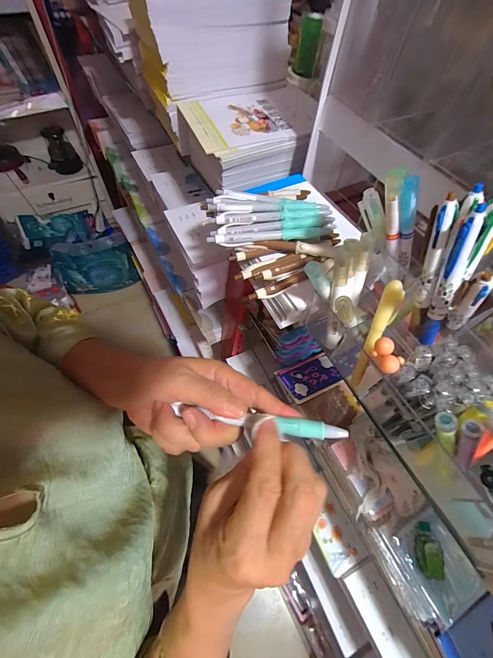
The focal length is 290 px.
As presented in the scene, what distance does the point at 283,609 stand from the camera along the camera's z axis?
1.018 meters

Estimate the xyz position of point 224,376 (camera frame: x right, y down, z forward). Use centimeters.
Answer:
(-1.8, 3.8, 23.5)

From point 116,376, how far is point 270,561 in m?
0.185

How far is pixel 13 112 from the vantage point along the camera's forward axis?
123.7cm

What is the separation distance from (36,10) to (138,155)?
100.9cm

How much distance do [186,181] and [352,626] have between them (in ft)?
3.303

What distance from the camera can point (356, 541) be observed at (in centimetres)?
50.7

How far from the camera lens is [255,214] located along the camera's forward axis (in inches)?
13.53

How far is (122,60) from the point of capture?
542 millimetres

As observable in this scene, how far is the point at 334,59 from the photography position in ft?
1.088

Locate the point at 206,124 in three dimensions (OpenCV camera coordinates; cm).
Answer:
(-5.9, -30.0, 42.5)

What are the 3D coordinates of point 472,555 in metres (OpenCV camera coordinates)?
(0.189, 0.190, 0.242)

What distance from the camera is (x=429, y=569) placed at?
329 millimetres

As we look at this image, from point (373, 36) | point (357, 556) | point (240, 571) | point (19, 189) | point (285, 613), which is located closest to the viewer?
point (240, 571)

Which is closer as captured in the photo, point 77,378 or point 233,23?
point 77,378

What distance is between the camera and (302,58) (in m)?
0.580

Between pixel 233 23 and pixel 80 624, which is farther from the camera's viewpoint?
pixel 233 23

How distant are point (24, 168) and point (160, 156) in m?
1.268

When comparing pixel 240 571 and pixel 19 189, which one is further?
pixel 19 189

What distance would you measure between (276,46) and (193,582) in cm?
67.4

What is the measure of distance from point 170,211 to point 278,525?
52.9 cm

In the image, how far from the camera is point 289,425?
20.8 cm

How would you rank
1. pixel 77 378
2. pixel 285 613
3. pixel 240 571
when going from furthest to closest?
pixel 285 613 → pixel 77 378 → pixel 240 571
